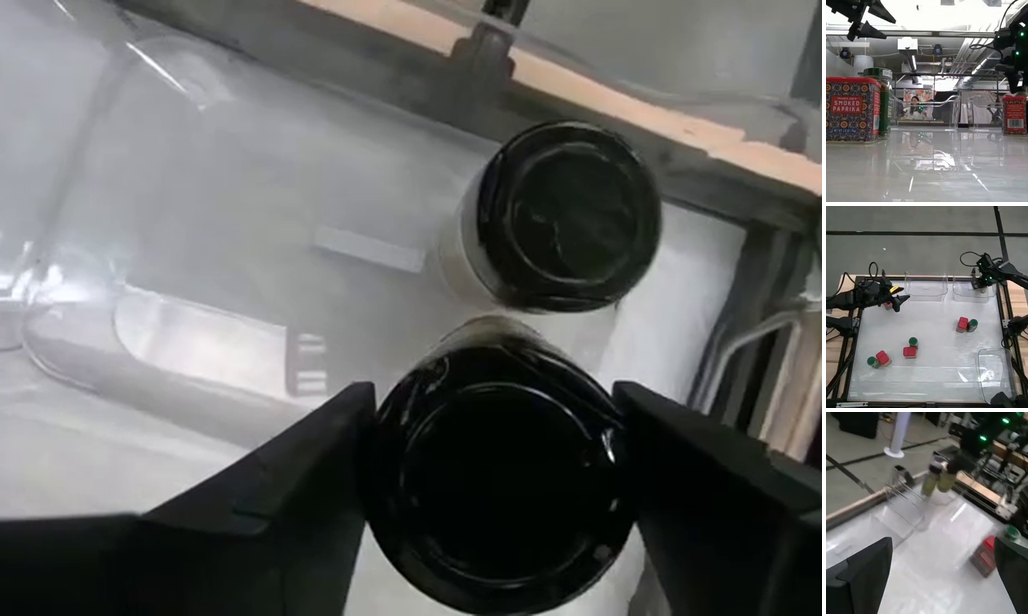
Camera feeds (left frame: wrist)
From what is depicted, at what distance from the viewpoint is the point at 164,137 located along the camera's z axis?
0.748ft

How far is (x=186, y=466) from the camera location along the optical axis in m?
0.23

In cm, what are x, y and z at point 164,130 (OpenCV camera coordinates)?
(-9.8, -7.1, 22.8)

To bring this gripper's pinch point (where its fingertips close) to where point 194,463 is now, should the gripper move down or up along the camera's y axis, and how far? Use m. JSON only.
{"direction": "down", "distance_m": 0.044}

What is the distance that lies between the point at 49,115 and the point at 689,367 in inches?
11.23

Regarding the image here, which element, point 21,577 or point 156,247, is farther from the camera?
point 156,247

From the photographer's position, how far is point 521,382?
0.09 m

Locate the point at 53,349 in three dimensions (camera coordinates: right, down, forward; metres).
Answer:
(-0.141, 0.017, 0.227)

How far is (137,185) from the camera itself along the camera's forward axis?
228 mm

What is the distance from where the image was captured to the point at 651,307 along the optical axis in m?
0.24

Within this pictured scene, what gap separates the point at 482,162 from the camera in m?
0.23

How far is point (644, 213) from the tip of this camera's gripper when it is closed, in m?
0.06

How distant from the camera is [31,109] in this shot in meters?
0.23

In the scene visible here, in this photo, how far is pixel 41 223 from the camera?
22.7 centimetres

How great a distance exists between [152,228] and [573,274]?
0.579 feet

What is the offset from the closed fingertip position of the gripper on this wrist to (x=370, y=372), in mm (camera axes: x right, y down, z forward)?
(-34, 8, 124)

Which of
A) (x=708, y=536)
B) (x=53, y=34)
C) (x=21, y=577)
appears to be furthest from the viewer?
(x=53, y=34)

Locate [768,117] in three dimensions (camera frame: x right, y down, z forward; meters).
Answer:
(0.160, -0.086, 0.237)

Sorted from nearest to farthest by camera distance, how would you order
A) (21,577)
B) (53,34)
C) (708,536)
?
(21,577)
(708,536)
(53,34)

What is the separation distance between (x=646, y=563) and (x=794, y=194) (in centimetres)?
17.4

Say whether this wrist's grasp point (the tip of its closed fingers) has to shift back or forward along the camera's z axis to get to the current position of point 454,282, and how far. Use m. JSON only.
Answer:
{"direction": "forward", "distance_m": 0.122}

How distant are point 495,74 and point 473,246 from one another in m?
0.11

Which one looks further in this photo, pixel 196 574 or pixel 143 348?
pixel 143 348

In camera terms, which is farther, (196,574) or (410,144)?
(410,144)

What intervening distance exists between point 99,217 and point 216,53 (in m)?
0.08

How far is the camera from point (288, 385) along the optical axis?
0.23 meters

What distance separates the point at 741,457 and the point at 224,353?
200 millimetres
